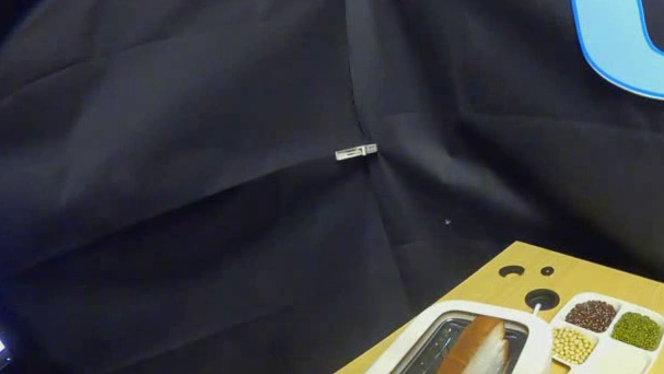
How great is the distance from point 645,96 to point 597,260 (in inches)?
14.26

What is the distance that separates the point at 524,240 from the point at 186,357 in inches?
32.37

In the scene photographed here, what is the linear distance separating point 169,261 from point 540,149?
2.508 feet

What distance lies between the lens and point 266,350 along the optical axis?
785 mm

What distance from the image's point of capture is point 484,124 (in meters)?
0.657

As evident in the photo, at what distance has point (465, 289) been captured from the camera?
53.2cm

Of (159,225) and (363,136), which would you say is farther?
(363,136)

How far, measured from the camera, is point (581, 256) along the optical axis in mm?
540

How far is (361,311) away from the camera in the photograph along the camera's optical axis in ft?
2.947

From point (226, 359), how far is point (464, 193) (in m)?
0.710

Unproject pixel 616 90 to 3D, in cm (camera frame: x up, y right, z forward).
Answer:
(20.1, 40.2, 40.7)

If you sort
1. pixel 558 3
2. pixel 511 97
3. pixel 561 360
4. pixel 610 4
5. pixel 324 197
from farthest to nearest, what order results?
pixel 324 197 > pixel 511 97 > pixel 558 3 > pixel 610 4 > pixel 561 360

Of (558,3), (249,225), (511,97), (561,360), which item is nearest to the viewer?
(561,360)

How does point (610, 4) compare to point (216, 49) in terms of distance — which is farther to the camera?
point (216, 49)

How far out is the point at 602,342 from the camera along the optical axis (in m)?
0.296

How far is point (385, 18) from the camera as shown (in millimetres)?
759

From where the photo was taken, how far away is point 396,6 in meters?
0.736

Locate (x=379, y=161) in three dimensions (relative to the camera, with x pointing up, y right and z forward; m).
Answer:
(0.072, 0.111, 0.869)

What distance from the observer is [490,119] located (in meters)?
0.638

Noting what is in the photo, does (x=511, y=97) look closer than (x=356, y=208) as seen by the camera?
Yes

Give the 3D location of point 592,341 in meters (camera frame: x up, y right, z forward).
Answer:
(-0.210, 0.306, 0.308)

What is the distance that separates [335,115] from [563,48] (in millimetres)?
507

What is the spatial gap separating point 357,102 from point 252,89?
254mm
